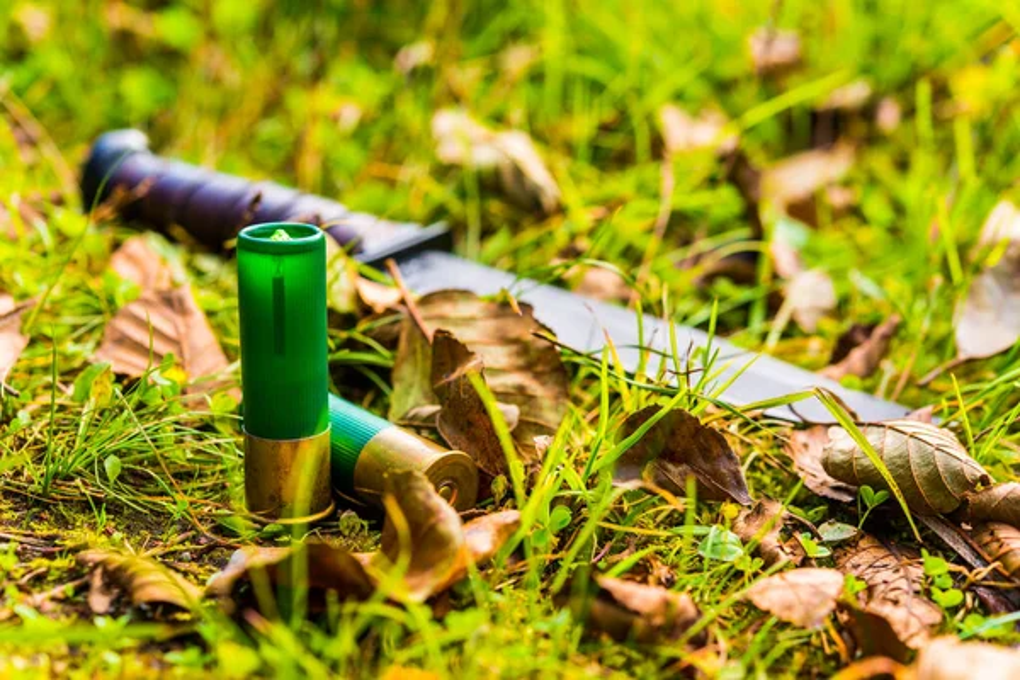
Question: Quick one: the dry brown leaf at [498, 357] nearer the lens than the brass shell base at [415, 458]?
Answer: No.

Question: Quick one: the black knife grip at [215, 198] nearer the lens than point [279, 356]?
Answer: No.

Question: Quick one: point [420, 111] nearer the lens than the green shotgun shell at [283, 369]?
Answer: No.

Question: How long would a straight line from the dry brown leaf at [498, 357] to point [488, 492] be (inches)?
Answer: Approximately 2.1 inches.

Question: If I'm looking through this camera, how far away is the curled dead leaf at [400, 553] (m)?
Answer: The curled dead leaf at [400, 553] sits about 0.363 meters away.

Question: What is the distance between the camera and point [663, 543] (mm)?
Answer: Its depth is about 396 millimeters.

